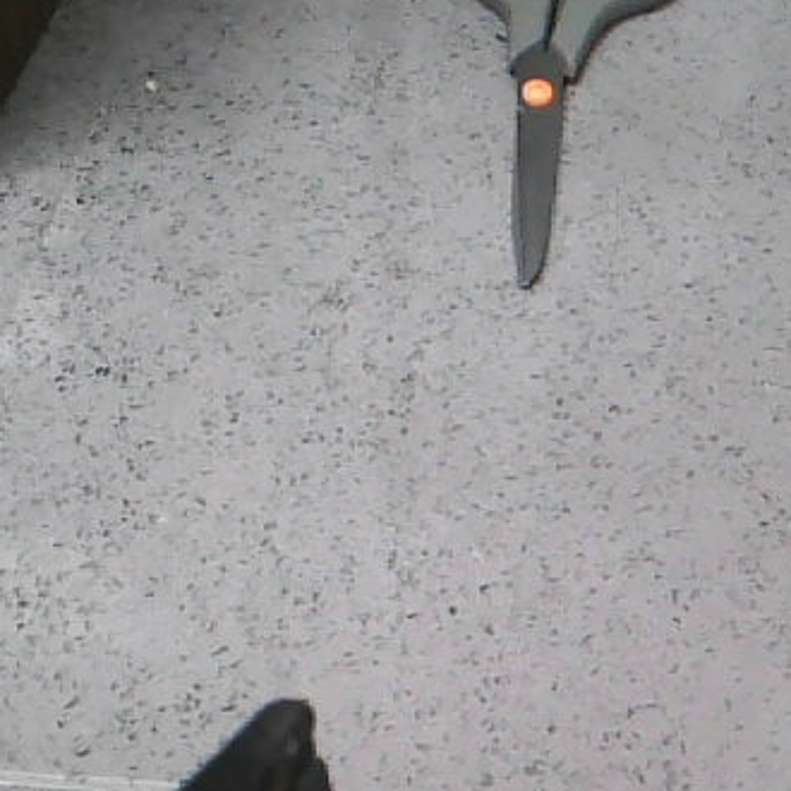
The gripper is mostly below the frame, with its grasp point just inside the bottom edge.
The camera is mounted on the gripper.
Query: How far must the end effector move forward until its tips are level with the scissors, in centimeters? A rough figure will do. Return JSON.
Result: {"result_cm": 35}
Query: Which way should you move, and how far in each direction, so you point directly at the scissors, in centimeters? A rough figure will do. Return JSON. Positive means right and up.
Result: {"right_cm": -1, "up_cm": 7}
